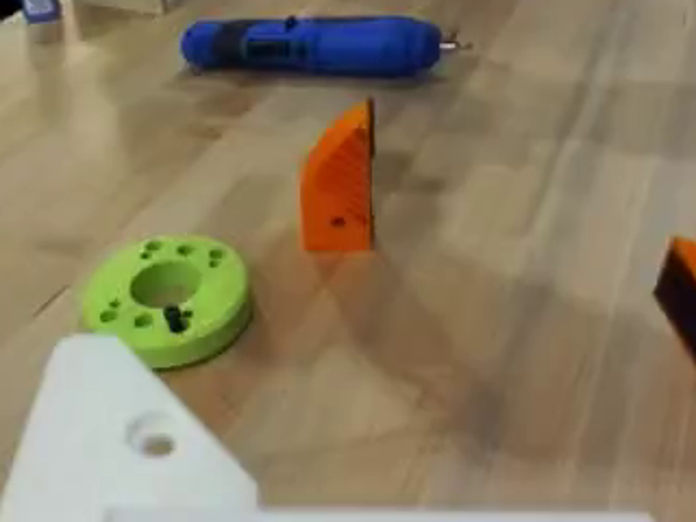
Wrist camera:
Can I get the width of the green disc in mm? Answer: 85 millimeters
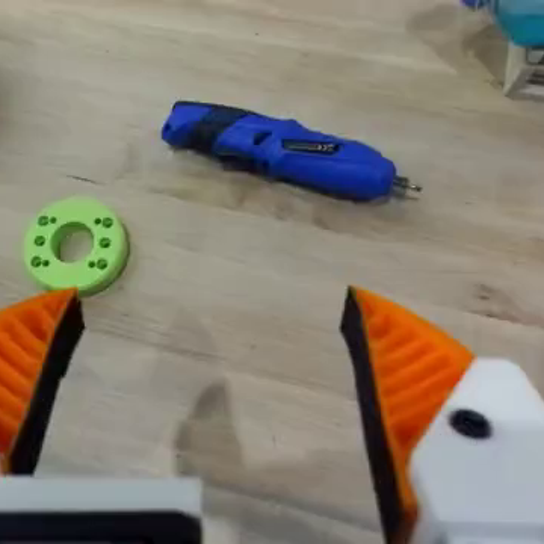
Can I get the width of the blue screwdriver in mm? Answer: 50 millimeters
